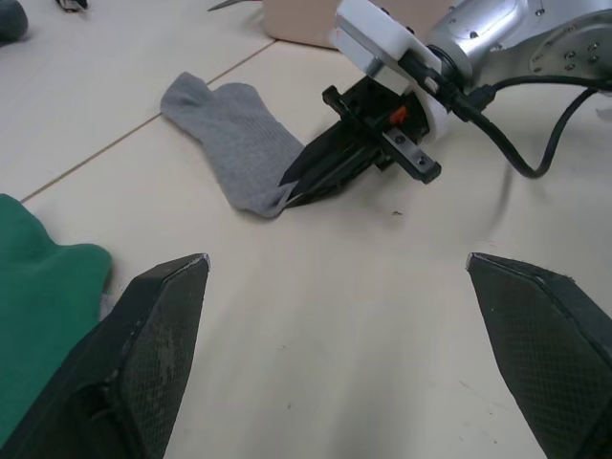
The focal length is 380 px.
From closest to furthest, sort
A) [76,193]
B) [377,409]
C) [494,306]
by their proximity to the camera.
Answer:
[494,306], [377,409], [76,193]

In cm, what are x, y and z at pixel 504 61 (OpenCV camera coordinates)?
(12.7, -10.8, 24.1)

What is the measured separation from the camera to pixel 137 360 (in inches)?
2.36

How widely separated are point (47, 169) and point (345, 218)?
23.9cm

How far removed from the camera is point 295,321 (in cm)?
20.7

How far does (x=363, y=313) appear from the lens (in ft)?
0.69

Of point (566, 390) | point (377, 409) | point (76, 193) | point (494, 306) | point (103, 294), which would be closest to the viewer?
point (566, 390)

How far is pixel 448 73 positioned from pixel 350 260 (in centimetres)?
13.6

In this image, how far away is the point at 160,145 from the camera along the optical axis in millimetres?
319

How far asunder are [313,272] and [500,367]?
148mm

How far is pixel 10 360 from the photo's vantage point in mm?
169

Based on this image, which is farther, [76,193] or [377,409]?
[76,193]

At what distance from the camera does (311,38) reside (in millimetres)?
443

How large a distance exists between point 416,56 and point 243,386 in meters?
0.18

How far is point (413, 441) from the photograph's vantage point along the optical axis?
0.536 ft

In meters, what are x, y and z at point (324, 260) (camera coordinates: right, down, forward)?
(0.011, 0.020, 0.236)

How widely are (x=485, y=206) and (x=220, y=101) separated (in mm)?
248

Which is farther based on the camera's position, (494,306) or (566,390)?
(494,306)

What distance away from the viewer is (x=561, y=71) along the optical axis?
24.7cm

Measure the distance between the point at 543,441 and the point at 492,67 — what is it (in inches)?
9.43

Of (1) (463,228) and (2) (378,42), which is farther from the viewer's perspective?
(1) (463,228)

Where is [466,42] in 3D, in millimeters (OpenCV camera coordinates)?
(100, -117, 235)

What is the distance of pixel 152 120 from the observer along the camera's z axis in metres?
0.35
